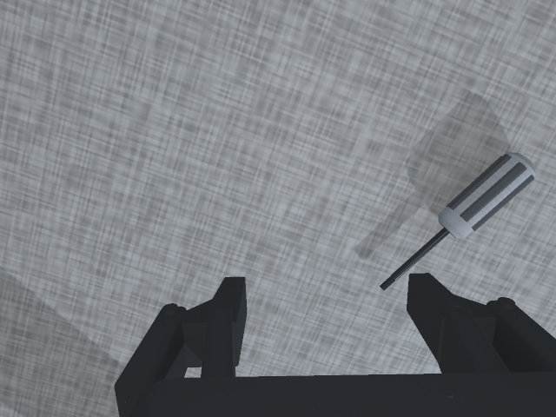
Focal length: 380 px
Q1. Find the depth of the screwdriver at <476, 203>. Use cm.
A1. 21.9cm

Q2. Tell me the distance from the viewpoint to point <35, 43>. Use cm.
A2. 21.4cm

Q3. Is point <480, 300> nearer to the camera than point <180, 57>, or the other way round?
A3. point <180, 57>

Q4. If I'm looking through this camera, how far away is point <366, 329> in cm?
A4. 26.5cm

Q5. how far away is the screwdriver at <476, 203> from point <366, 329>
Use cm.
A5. 11.1cm

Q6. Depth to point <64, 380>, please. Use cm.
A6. 27.5cm

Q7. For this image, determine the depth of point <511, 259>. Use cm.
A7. 25.1cm

